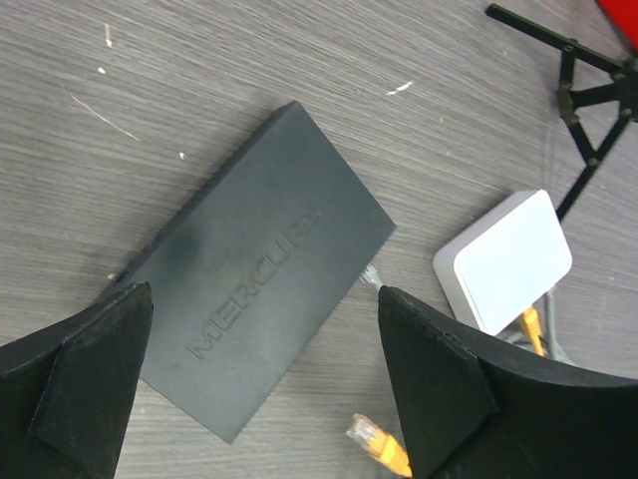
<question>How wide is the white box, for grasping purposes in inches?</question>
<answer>3.0</answer>
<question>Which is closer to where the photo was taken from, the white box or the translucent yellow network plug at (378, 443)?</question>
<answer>translucent yellow network plug</answer>
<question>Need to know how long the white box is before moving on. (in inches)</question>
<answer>4.2</answer>
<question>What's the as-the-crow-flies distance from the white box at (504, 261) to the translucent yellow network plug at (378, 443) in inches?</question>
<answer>6.7</answer>
